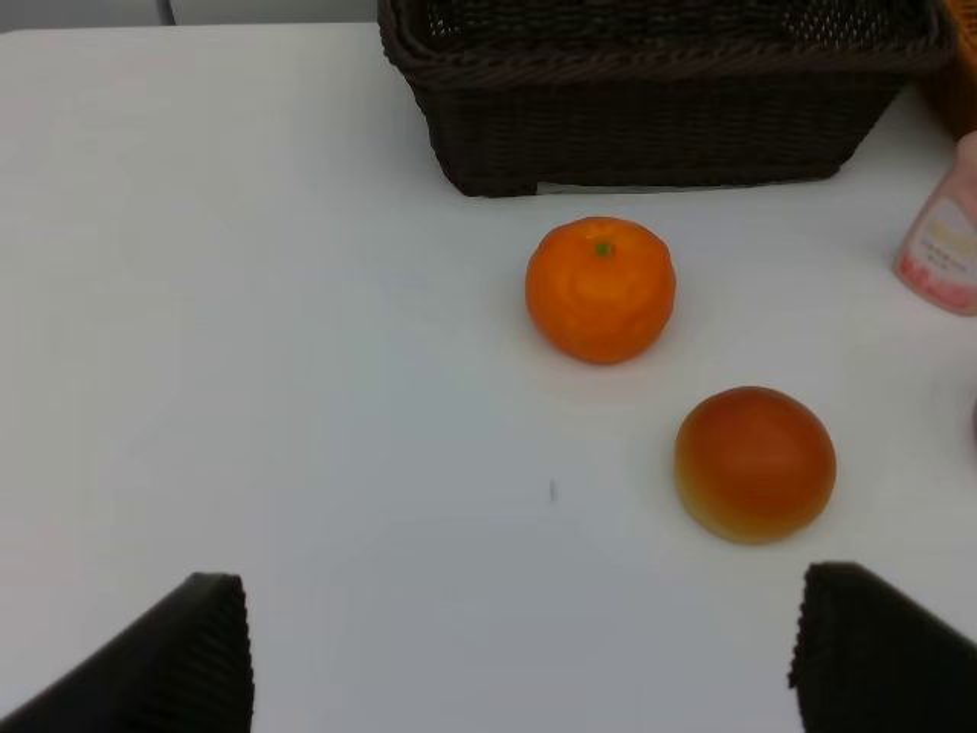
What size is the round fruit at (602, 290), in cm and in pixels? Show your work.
True size ≈ 6.7 cm
Opposite edges: (525, 290), (673, 290)
Apparent size = 673 - 525 = 148 px
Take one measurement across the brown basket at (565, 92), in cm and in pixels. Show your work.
True size ≈ 23.1 cm
Opposite edges: (415, 97), (892, 97)
Apparent size = 892 - 415 = 477 px
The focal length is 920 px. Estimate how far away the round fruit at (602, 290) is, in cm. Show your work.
Distance = focal length · true size / apparent size = 920 · 6.7 / 148 = 41.6 cm
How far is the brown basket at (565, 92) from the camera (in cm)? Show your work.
Distance = focal length · true size / apparent size = 920 · 23.1 / 477 = 44.6 cm
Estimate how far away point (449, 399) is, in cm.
42.2
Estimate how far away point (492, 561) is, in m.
0.38
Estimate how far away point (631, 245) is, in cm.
42.5
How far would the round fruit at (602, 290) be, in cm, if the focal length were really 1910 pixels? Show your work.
Distance = focal length · true size / apparent size = 1910 · 6.7 / 148 = 86.5 cm
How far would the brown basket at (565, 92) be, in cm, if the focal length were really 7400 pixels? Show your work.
Distance = focal length · true size / apparent size = 7400 · 23.1 / 477 = 358.4 cm
